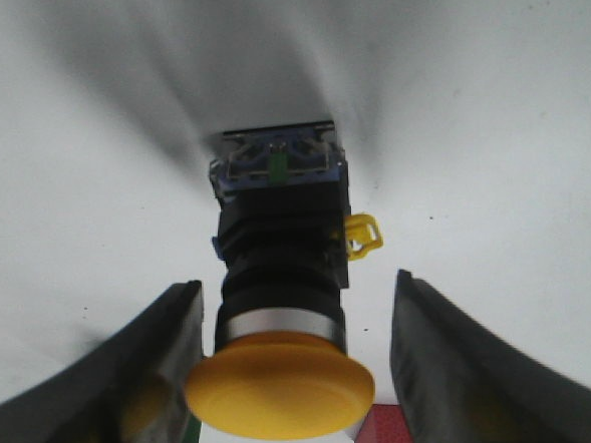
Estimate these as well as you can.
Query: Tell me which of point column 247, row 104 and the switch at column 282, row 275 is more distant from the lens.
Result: point column 247, row 104
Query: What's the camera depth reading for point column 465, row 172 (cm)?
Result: approx. 14.5 cm
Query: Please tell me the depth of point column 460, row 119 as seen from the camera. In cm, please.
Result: approx. 13.1 cm
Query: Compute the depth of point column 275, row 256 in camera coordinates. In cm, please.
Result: approx. 10.7 cm
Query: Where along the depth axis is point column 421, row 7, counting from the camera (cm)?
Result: approx. 10.8 cm
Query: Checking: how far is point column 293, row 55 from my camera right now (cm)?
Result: approx. 11.8 cm
